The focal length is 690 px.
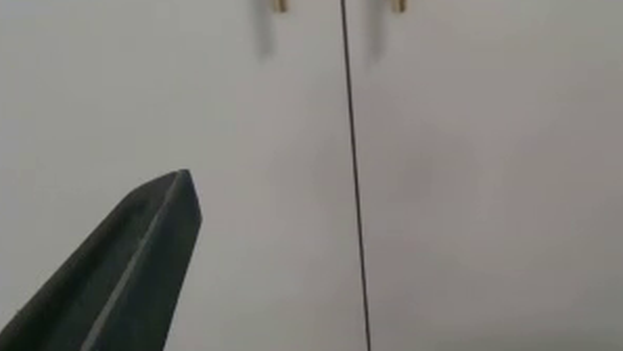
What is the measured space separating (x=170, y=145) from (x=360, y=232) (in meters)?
0.181

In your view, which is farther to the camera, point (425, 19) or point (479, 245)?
point (479, 245)

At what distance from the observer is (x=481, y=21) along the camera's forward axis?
495mm

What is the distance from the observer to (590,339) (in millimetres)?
671

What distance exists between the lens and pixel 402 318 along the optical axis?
2.234 ft

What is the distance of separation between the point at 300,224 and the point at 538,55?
256 mm

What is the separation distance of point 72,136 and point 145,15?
135mm

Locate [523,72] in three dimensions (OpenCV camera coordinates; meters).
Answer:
(0.161, -0.079, 0.514)

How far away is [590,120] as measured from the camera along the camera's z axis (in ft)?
1.733

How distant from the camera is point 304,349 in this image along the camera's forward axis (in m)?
0.724

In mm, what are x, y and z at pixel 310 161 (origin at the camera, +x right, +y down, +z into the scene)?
(0, -11, 585)

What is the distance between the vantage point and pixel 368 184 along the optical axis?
590mm

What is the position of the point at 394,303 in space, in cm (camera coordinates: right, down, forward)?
(8.1, 12.8, 67.0)

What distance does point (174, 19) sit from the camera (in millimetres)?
527

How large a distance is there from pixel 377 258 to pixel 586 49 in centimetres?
26.4

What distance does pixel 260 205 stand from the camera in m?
0.618

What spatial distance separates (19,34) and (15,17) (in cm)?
1.3

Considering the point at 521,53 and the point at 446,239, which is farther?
the point at 446,239

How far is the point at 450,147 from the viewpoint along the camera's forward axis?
0.559m

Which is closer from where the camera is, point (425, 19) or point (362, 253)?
point (425, 19)

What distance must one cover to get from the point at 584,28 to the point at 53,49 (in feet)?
1.305
